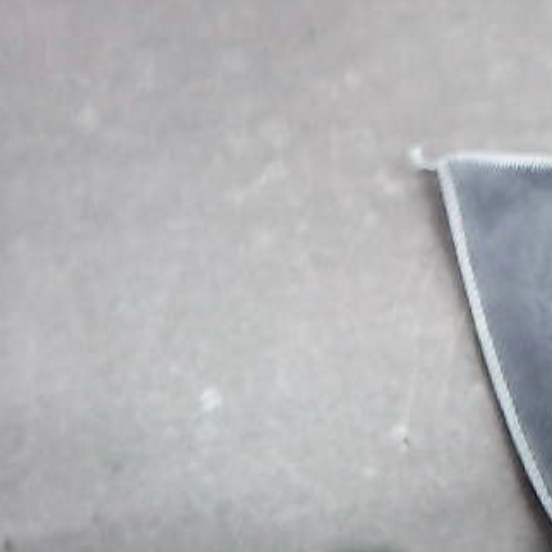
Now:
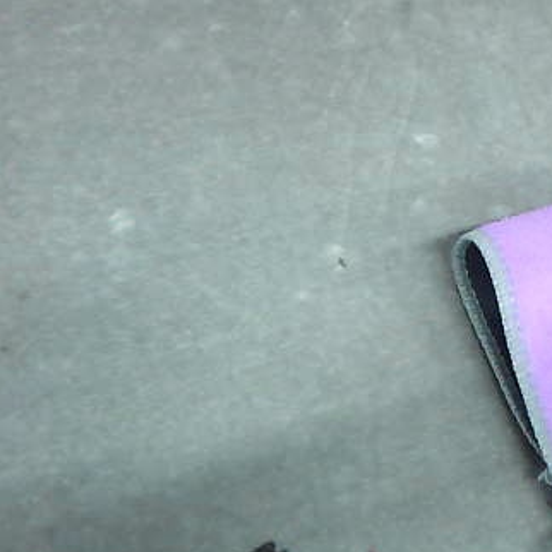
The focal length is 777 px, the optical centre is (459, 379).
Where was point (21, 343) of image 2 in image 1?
[112, 513]
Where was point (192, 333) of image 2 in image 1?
[269, 506]
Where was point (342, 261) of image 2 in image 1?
[406, 440]
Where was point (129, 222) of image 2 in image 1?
[218, 400]
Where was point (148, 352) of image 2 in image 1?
[227, 524]
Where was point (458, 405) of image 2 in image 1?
out of view
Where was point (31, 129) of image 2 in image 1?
[136, 313]
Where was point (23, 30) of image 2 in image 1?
[134, 224]
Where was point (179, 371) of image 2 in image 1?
[254, 543]
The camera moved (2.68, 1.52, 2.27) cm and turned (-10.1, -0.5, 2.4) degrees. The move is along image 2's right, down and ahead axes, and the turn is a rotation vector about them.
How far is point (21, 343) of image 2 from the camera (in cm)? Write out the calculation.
Match in image 1: (112, 513)
Lens distortion: small
Corrected for the turn = (112, 513) rotated by (10.1, 0.5, -2.4) degrees = (129, 388)
Disparity in x = 129 - 21 = 108 px
Pixels from centre = 129 - 459 = -330 px
Depth = (focal length * move right - pixels from centre * move ahead) / disparity = (777 * 2.68 - (-330) * 2.27) / 108 = (2082.36 - (-749.1)) / 108 = 2831.46 / 108 = 26.2 cm
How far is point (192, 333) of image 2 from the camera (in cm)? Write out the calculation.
Match in image 1: (269, 506)
Lens distortion: small
Corrected for the turn = (269, 506) rotated by (10.1, 0.5, -2.4) degrees = (281, 375)
Disparity in x = 281 - 192 = 89 px
Pixels from centre = 281 - 459 = -178 px
Depth = (focal length * move right - pixels from centre * move ahead) / disparity = (777 * 2.68 - (-178) * 2.27) / 89 = (2082.36 - (-404.06)) / 89 = 2486.42 / 89 = 27.9 cm
